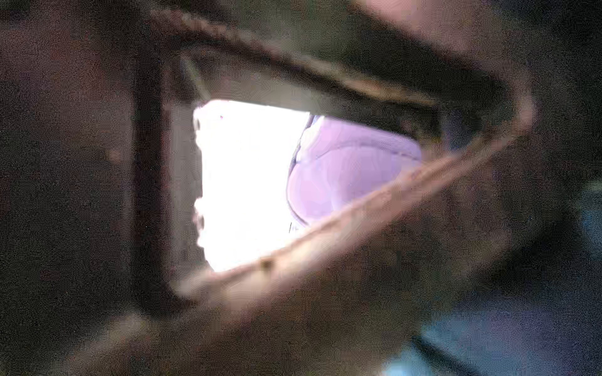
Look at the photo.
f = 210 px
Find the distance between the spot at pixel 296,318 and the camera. The depth is 4.0 centimetres.
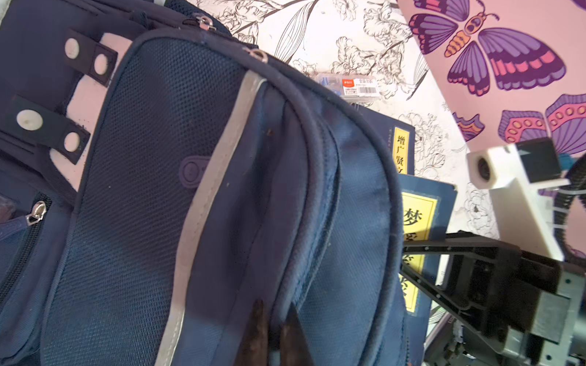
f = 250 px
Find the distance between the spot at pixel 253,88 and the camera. The depth is 10.1 centimetres.
